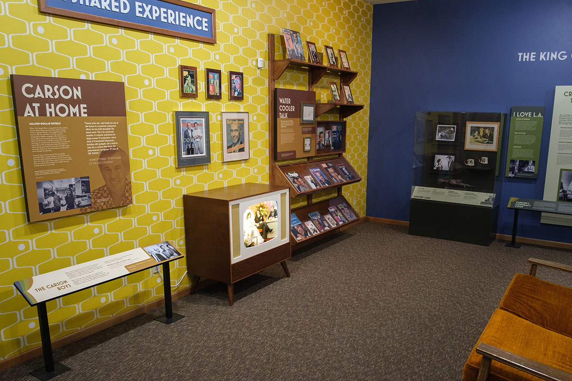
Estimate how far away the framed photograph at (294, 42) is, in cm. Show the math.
Opposite edges: (282, 28), (304, 60)
Real size ≈ 44.7 cm
Size in the image = √((304 - 282)² + (60 - 28)²) = 39 px
Focal length ≈ 440 px
Depth = focal length × real size / size in the image = 440 × 44.7 / 39 = 504.3 cm
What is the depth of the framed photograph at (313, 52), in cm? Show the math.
Opposite edges: (311, 42), (316, 63)
Real size ≈ 27.3 cm
Size in the image = √((316 - 311)² + (63 - 42)²) = 22 px
Depth = focal length × real size / size in the image = 440 × 27.3 / 22 = 546.0 cm
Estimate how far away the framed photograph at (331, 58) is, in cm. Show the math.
Opposite edges: (328, 45), (333, 67)
Real size ≈ 29.1 cm
Size in the image = √((333 - 328)² + (67 - 45)²) = 23 px
Depth = focal length × real size / size in the image = 440 × 29.1 / 23 = 556.7 cm
